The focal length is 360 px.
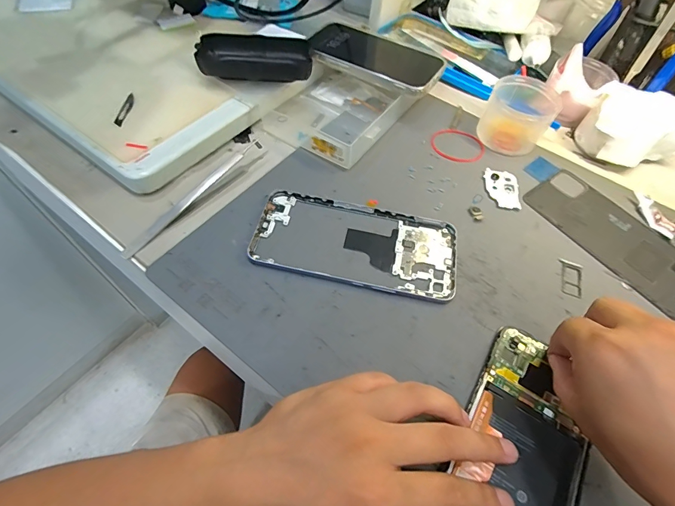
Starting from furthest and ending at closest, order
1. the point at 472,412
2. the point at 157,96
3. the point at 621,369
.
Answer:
the point at 157,96 → the point at 472,412 → the point at 621,369

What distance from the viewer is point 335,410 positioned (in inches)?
7.81

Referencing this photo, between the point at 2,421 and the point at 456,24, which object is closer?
the point at 456,24

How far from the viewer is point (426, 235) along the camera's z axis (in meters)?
0.305

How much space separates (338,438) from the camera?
18.8 cm

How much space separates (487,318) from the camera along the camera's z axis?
267 mm

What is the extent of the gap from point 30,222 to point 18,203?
0.054 meters

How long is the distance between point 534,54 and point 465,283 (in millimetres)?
316

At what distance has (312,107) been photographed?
389 mm

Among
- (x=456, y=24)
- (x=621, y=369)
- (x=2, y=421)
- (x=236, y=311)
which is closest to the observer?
(x=621, y=369)

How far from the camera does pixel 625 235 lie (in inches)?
12.54

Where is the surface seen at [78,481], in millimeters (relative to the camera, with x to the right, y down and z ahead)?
(-160, 141, 223)

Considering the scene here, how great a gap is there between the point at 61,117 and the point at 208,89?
0.132 metres

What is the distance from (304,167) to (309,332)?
0.526ft

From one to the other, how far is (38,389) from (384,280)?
3.356ft

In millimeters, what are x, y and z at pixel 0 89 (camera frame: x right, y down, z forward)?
(-333, -162, 356)

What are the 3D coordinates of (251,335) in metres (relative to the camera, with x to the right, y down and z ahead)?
(-0.059, 0.057, 0.248)

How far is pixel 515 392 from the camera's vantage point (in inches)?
9.26

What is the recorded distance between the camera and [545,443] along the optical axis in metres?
0.218

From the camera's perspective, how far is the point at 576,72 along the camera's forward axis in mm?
398

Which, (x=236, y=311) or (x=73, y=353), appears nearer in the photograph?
(x=236, y=311)

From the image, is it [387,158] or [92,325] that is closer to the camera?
[387,158]

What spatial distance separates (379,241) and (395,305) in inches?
2.34
